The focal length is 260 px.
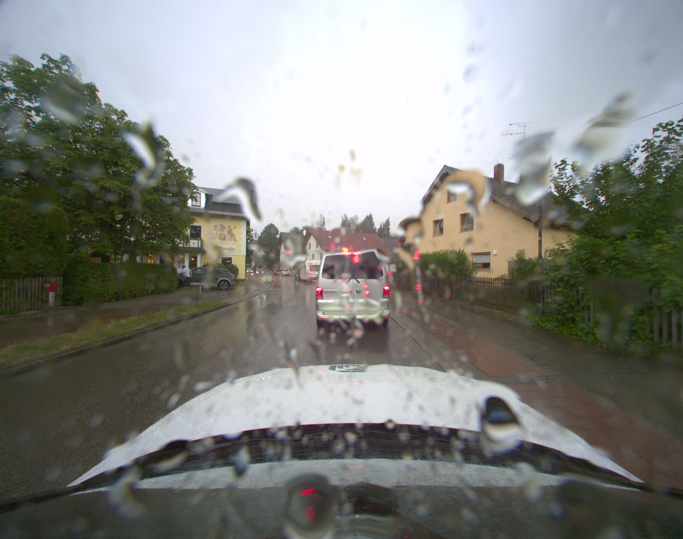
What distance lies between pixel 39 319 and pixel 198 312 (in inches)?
156

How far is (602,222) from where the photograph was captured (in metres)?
4.94

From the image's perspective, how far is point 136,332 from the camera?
20.9ft

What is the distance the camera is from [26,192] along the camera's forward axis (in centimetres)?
968

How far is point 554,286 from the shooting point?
576 centimetres

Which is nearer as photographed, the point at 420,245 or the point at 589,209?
the point at 589,209

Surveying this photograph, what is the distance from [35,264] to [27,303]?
1.19m

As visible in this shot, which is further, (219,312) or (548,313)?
(219,312)

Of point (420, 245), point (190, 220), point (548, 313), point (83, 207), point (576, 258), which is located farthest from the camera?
point (420, 245)

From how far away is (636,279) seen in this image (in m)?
4.43

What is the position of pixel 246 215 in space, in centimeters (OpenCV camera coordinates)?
(-998, -520, 2557)

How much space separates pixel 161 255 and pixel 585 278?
93.7 ft

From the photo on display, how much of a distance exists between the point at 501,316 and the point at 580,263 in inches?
103

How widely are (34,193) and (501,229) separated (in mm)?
21416

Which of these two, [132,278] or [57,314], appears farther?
[132,278]

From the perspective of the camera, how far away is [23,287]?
7.60 m

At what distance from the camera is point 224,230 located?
84.1 feet

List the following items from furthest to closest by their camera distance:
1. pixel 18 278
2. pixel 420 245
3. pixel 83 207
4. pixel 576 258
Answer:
pixel 420 245, pixel 83 207, pixel 18 278, pixel 576 258

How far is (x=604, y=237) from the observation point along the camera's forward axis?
5078 millimetres

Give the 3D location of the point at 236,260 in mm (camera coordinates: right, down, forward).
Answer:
(-11238, -786, 26102)

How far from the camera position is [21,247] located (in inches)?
286

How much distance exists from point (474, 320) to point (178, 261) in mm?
25806

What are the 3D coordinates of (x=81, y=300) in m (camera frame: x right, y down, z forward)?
(-10.08, 1.21, 9.74)
